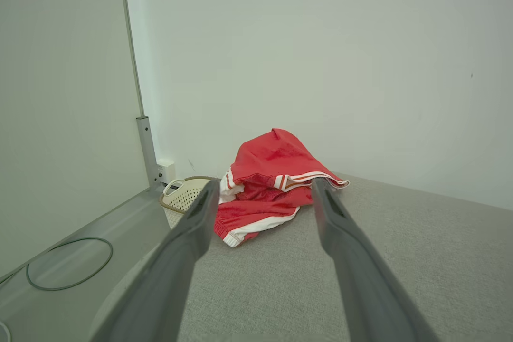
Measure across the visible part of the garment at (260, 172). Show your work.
Physical size ≈ 13.9 cm
Opposite edges: (243, 143), (289, 219)
Size in pixels = √((289 - 243)² + (219 - 143)²) = 89 px
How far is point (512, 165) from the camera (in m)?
0.495
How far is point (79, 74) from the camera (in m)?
0.644
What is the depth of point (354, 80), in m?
0.586
